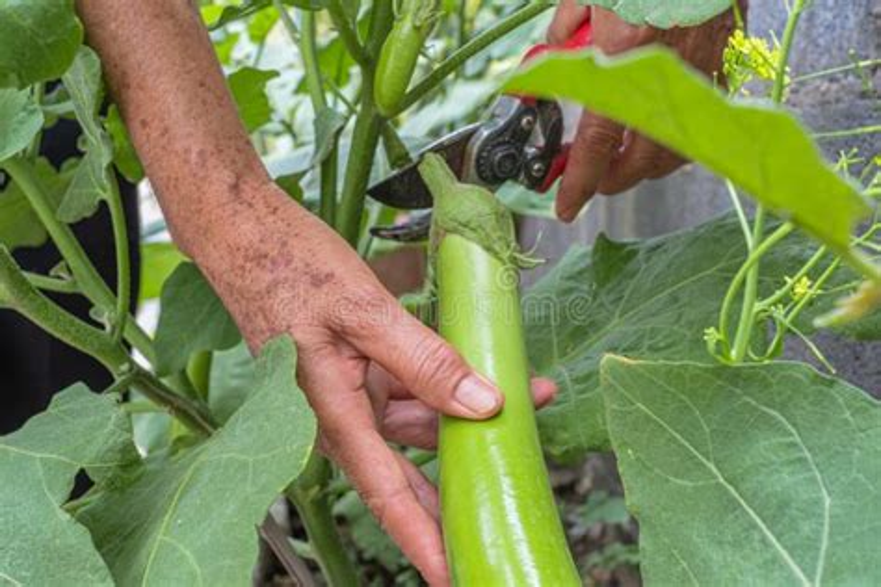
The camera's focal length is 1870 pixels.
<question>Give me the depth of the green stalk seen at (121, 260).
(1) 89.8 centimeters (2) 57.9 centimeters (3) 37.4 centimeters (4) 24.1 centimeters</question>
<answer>1</answer>
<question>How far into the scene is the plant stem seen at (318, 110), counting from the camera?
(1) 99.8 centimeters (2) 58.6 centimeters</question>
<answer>1</answer>
